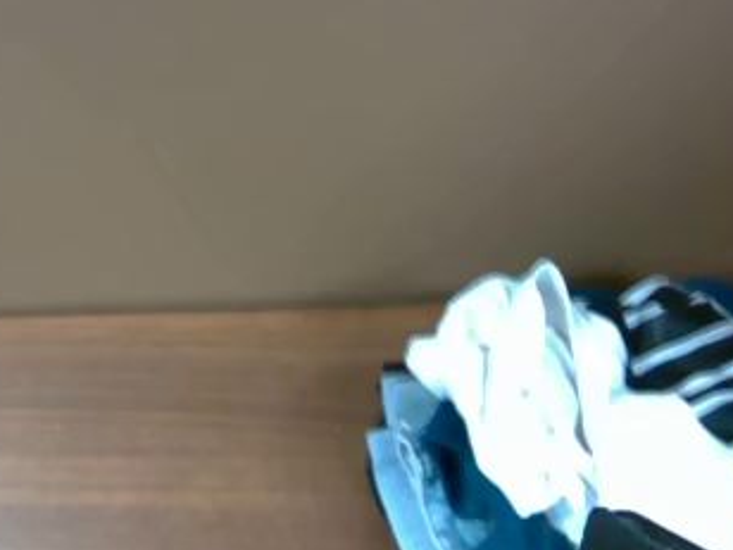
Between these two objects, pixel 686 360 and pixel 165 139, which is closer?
pixel 686 360

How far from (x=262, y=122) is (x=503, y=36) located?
0.520 feet

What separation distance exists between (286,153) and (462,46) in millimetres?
136

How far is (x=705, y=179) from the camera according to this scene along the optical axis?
592 mm

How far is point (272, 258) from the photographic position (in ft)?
2.046

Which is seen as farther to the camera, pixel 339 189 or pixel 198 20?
pixel 339 189

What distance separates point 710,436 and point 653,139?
0.690 feet

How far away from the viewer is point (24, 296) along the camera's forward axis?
641 millimetres

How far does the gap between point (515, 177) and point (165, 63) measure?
0.260m

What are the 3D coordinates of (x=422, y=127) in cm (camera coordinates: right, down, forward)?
(3.5, -9.9, 53.1)

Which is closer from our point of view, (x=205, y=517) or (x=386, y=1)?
(x=386, y=1)

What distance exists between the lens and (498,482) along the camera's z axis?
0.435 metres

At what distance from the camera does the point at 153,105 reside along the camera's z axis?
0.494 metres

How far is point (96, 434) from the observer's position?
1.918 ft

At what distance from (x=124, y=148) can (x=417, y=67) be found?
20.5cm

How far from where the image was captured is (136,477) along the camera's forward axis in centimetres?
56.3

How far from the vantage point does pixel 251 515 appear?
1.800 feet

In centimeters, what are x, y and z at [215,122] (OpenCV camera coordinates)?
(-10.2, -10.3, 51.0)

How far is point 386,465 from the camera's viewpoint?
0.532 meters

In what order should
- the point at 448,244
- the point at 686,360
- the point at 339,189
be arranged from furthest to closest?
the point at 448,244 > the point at 339,189 > the point at 686,360

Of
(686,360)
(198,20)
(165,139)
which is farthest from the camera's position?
(165,139)

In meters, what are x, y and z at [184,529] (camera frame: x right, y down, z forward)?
(-0.130, 0.182, 0.539)

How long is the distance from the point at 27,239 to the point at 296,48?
0.908 ft
